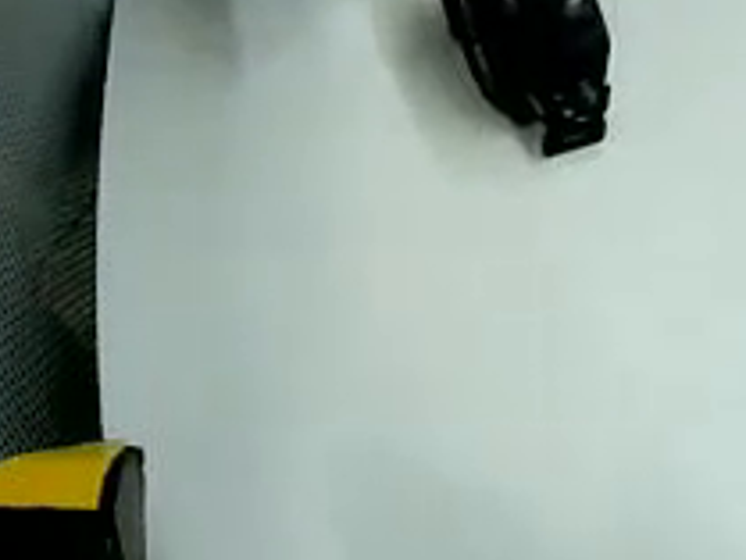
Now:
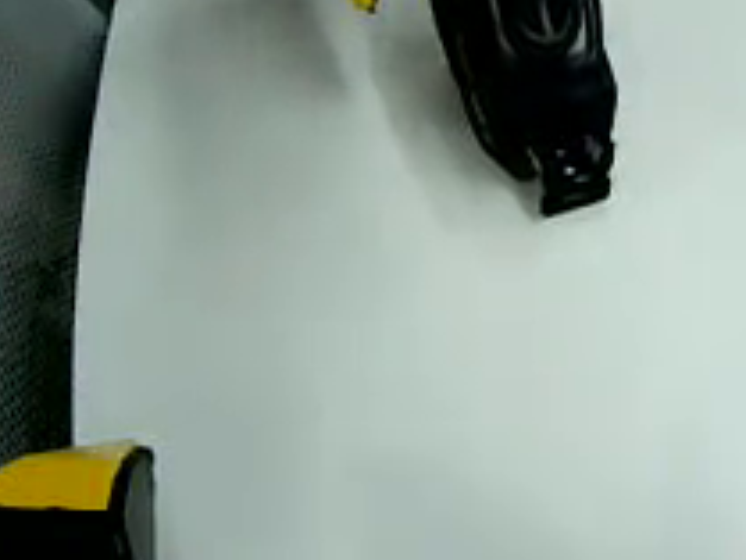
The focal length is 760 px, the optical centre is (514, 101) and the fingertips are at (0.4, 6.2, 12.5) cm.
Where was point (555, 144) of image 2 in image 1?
[553, 89]
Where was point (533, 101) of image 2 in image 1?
[533, 48]
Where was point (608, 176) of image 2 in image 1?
[604, 118]
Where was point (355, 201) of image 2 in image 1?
[361, 147]
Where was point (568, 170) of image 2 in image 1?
[566, 112]
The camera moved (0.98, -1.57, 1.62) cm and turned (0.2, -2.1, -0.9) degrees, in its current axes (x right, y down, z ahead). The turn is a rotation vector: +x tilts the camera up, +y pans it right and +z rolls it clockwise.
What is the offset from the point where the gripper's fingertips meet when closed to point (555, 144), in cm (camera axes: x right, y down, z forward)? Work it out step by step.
Same point in image 1: (553, 89)
Lens distortion: small
Corrected for the turn = (553, 89) rotated by (-0.2, 2.1, 0.9) degrees = (581, 92)
Disparity in y = 92 − 144 = -52 px
Pixels from centre = 92 − 101 = -9 px
Depth = (focal length × move down − pixels from centre × move ahead) ÷ disparity = (760 × (-1.57) − (-9) × 1.62) ÷ (-52) = (-1193.2 − (-14.58)) ÷ (-52) = -1178.62 ÷ (-52) = 22.7 cm
Right of the camera = (x − centre x) × depth ÷ focal length = (555 − 514) × 22.7 ÷ 760 = 1.2 cm
Down from the camera = (y − centre y) × depth ÷ focal length = (144 − 101) × 22.7 ÷ 760 = 1.3 cm
Offset = (right, down, depth) − fingertips = (1.2, 1.3, 22.7) − (0.4, 6.2, 12.5) = (0.8, -4.9, 10.2) cm
Would the fingertips close on that exact spot? no
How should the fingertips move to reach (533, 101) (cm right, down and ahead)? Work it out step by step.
Same point in image 1: (533, 48)
Lens distortion: small
Corrected for the turn = (533, 48) rotated by (-0.2, 2.1, 0.9) degrees = (562, 51)
Disparity in y = 51 − 101 = -50 px
Pixels from centre = 51 − 101 = -50 px
Depth = (focal length × move down − pixels from centre × move ahead) ÷ disparity = (760 × (-1.57) − (-50) × 1.62) ÷ (-50) = (-1193.2 − (-81)) ÷ (-50) = -1112.2 ÷ (-50) = 22.2 cm
Right of the camera = (x − centre x) × depth ÷ focal length = (533 − 514) × 22.2 ÷ 760 = 0.6 cm
Down from the camera = (y − centre y) × depth ÷ focal length = (101 − 101) × 22.2 ÷ 760 = 0.0 cm
Offset = (right, down, depth) − fingertips = (0.6, 0.0, 22.2) − (0.4, 6.2, 12.5) = (0.2, -6.2, 9.7) cm
Would the fingertips close on that exact spot? no
